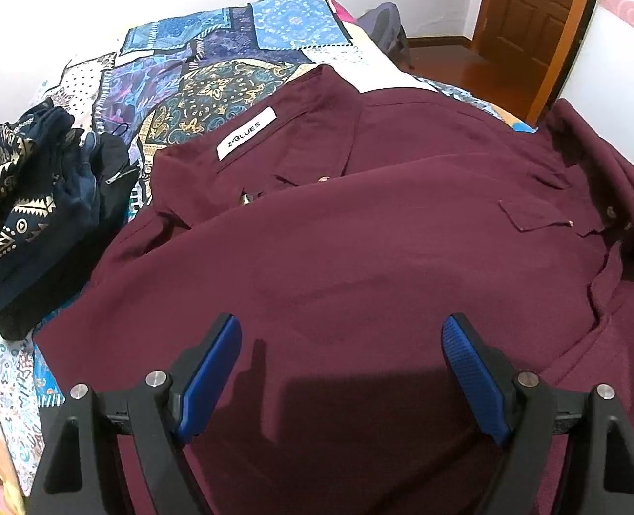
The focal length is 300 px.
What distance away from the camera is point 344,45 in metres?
0.488

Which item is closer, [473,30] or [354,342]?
[354,342]

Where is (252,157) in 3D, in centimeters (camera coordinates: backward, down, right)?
(-22.3, -7.8, -5.2)

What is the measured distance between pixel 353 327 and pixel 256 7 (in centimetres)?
66.4

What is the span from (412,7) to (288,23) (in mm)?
1357

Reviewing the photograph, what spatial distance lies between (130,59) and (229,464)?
61.9 cm

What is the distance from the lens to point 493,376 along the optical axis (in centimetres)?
7.0

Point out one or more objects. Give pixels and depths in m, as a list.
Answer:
- maroon shirt (366, 276): 0.138 m
- bed (224, 71): 0.288 m
- white label (247, 133): 0.231 m
- flapped chest pocket (532, 217): 0.141 m

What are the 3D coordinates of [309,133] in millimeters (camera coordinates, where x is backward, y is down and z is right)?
(-217, -95, -7)

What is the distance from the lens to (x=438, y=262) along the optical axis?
0.133 meters

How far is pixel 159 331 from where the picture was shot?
161 mm

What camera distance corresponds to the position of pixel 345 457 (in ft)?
0.339

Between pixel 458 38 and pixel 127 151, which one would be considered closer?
pixel 127 151

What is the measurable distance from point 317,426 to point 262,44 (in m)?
0.597

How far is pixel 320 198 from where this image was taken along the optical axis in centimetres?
16.7

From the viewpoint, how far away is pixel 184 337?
0.504 ft

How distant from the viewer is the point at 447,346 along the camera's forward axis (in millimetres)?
103

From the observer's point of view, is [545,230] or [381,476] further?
[545,230]
